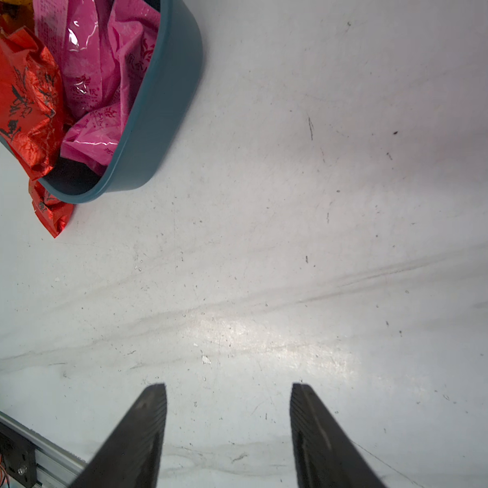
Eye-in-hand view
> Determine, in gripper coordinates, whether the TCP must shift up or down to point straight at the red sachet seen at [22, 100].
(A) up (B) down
(A) up
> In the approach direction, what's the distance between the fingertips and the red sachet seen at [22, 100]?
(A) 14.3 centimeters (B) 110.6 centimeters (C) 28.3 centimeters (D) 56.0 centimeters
(A) 14.3 centimeters
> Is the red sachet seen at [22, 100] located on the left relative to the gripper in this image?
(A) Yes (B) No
(A) Yes
